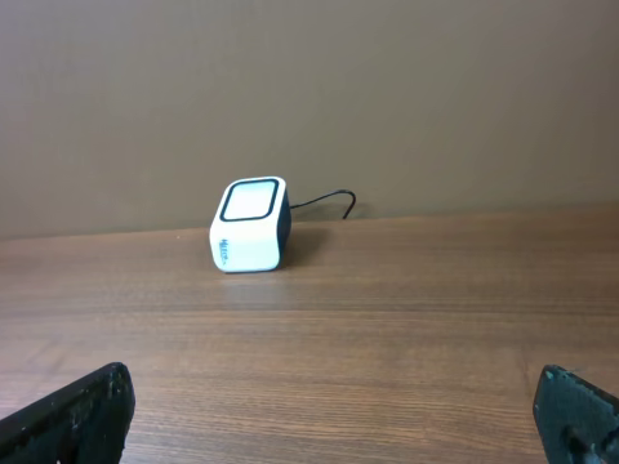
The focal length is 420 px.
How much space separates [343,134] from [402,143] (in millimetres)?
87

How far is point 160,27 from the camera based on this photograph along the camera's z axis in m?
0.59

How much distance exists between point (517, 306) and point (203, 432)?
12.00 inches

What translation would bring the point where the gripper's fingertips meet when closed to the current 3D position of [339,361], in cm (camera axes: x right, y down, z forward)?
(2.2, 8.1, 27.6)

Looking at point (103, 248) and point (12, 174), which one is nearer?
point (103, 248)

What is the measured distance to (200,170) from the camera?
68.4 cm

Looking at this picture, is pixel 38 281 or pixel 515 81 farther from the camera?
pixel 38 281

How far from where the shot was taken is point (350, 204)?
0.65 m

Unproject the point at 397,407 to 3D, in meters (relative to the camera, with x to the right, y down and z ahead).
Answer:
(0.068, 0.134, 0.315)

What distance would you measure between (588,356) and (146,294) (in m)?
0.48

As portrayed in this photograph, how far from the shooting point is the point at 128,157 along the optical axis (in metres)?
0.70

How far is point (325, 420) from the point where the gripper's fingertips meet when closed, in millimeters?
247

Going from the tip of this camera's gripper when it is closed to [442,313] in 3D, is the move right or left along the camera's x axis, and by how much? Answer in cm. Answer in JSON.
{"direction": "right", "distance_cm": 12.7}

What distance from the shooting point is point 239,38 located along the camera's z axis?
578 mm

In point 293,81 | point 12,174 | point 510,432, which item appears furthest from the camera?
point 12,174

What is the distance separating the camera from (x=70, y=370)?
0.42m

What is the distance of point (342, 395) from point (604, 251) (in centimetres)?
34.7

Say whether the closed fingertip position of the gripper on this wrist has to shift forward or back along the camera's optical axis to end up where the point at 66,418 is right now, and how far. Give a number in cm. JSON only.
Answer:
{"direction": "back", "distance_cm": 2.0}

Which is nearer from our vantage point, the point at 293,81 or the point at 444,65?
the point at 444,65

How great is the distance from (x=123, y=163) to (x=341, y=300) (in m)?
0.47

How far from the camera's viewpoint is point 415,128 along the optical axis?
580 millimetres

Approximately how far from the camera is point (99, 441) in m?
0.09

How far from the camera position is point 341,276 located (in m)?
0.50

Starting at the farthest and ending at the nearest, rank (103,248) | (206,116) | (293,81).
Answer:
(103,248)
(206,116)
(293,81)

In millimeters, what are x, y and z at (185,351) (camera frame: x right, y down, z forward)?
(-123, 118, 423)

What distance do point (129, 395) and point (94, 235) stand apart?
77.7 cm

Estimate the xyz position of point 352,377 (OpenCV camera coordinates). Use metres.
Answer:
(0.037, 0.123, 0.352)
